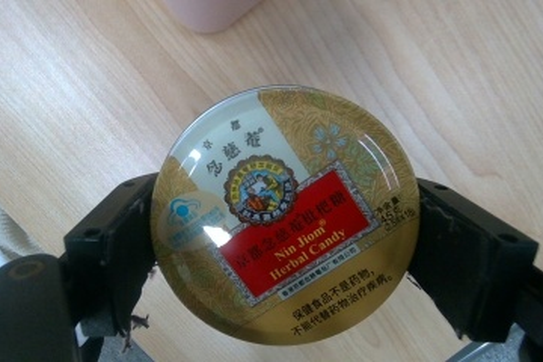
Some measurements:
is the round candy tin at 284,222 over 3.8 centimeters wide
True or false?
true

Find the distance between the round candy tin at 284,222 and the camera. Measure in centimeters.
7.9

